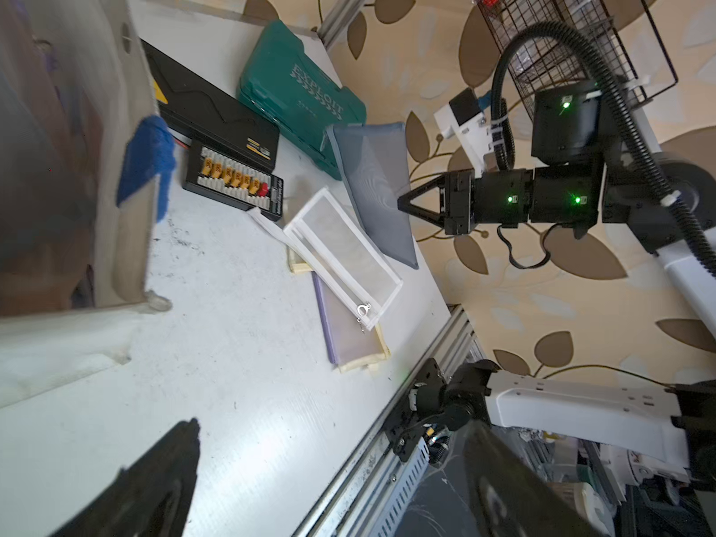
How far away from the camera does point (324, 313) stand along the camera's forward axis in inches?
18.81

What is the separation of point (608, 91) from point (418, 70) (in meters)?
0.48

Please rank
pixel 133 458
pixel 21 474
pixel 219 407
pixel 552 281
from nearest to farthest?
pixel 21 474 → pixel 133 458 → pixel 219 407 → pixel 552 281

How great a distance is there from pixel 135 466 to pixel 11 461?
0.977 ft

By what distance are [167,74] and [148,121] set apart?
321mm

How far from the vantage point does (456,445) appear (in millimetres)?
613

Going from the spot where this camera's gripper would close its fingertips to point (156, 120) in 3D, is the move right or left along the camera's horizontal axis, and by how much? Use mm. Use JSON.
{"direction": "left", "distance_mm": 95}

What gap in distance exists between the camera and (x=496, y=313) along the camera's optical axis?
76.1 centimetres

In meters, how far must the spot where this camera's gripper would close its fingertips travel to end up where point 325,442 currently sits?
0.37

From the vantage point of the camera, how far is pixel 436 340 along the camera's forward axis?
0.68m

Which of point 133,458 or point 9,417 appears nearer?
point 9,417

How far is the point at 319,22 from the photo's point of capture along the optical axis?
700 mm

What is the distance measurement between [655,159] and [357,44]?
2.166 feet

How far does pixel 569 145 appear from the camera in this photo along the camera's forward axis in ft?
1.00

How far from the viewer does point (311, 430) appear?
16.14 inches

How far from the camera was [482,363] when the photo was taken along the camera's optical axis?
1.706 feet

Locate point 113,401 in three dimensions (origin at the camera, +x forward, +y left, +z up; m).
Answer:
(0.275, 0.242, -0.124)

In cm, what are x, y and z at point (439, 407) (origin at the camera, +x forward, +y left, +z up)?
(50.8, -13.1, -21.3)

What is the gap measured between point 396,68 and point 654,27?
1.368 ft

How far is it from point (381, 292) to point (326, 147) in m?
0.26

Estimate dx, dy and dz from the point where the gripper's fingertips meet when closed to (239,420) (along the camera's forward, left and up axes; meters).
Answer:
(0.255, 0.135, -0.121)

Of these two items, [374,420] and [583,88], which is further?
[374,420]

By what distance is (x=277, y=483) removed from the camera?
1.179 ft

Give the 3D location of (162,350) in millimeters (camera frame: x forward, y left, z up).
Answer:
(315, 218, -86)

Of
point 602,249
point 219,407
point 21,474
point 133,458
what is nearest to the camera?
point 21,474

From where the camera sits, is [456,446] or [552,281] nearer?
[456,446]

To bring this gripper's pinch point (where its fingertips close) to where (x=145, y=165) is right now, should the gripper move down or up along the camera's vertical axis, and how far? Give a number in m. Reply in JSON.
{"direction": "up", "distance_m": 0.098}
